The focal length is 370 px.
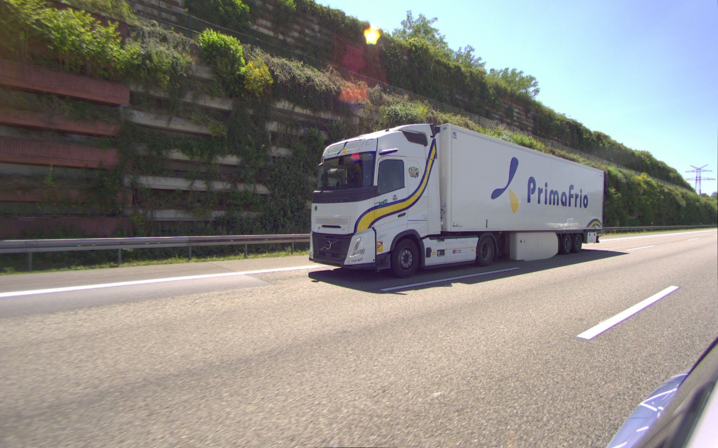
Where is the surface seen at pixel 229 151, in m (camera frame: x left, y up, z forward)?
(5.57, 2.93, 16.57)

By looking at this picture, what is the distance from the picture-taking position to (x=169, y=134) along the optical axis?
15.9 meters

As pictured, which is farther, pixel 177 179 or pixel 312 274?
pixel 177 179

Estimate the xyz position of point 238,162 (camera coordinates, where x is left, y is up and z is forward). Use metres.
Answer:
(5.30, 2.53, 16.96)

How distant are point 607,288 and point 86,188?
15.8m

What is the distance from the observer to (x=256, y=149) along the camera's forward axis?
17.5m

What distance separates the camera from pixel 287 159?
723 inches

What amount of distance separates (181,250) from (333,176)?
6979 millimetres

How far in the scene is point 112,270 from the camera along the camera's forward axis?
9688 millimetres

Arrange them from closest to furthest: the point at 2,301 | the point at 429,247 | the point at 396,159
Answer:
the point at 2,301 → the point at 396,159 → the point at 429,247

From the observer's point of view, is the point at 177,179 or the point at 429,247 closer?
the point at 429,247

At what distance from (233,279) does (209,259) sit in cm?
420

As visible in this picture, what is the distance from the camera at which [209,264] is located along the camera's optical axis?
11.0 meters

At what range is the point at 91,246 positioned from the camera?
10.4m

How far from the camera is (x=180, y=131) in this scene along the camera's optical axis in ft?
53.1

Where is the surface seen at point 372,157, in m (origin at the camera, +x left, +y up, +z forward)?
(-0.46, 1.53, 9.52)

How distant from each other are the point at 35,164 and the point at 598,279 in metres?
17.8

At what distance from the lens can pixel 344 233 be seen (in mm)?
9515

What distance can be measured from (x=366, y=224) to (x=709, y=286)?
778cm

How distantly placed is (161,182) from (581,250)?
18.5 meters

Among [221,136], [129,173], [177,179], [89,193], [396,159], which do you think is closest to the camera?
[396,159]

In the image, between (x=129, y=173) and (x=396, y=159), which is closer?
(x=396, y=159)

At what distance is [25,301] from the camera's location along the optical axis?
6.27 m
